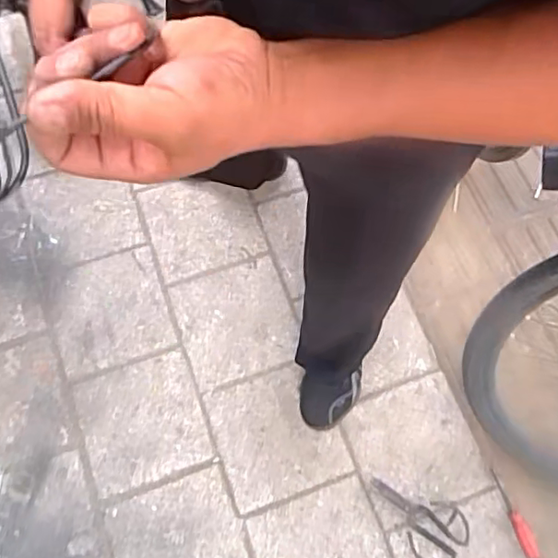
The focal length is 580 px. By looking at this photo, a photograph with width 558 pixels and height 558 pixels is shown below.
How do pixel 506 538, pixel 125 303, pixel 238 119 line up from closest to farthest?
pixel 238 119 < pixel 506 538 < pixel 125 303

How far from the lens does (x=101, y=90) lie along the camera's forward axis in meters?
0.289

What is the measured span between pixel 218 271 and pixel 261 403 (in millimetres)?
307

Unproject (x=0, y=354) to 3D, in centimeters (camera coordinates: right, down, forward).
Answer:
(-57.0, 15.5, 120.9)

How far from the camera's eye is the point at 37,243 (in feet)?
4.315

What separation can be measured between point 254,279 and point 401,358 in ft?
1.187

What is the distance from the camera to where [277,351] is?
48.53 inches

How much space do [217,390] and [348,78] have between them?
0.960 meters

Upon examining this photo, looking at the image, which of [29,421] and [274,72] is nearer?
[274,72]

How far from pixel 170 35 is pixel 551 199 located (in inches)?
47.96

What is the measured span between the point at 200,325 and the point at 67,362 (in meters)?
0.282

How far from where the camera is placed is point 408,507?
1.129 metres

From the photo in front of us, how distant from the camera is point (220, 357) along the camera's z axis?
48.43 inches

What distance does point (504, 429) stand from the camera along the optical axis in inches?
41.50

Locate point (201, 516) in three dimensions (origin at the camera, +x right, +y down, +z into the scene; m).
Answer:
(-0.147, 0.451, 1.120)

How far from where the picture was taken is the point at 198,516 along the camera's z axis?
1120mm

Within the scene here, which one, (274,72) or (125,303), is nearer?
(274,72)

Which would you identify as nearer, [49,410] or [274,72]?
[274,72]

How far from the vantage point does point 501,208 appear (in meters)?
1.347

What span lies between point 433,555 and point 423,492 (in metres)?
0.113

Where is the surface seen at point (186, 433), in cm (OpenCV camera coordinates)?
(-18.4, 31.0, 117.5)

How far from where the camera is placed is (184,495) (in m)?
1.131

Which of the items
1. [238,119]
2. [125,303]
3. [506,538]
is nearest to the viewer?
[238,119]
